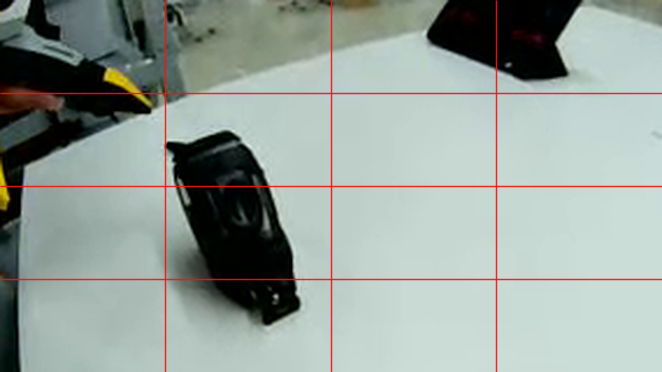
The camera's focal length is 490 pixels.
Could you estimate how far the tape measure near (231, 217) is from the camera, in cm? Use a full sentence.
By my estimate, the tape measure near (231, 217) is 26.8 centimetres from the camera.

